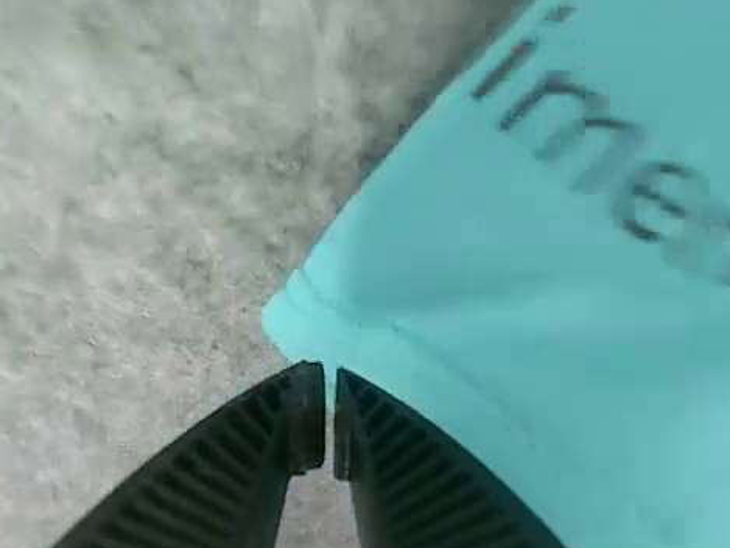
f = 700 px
How far is point (492,35) from me, looking through this camera? -> 13.6 cm.
For the log: distance between point (238,114) and point (427,38)? -> 4.4 cm.
Compared with point (238,114), is point (137,358) farther from the camera? Reply YES or NO. -> YES.
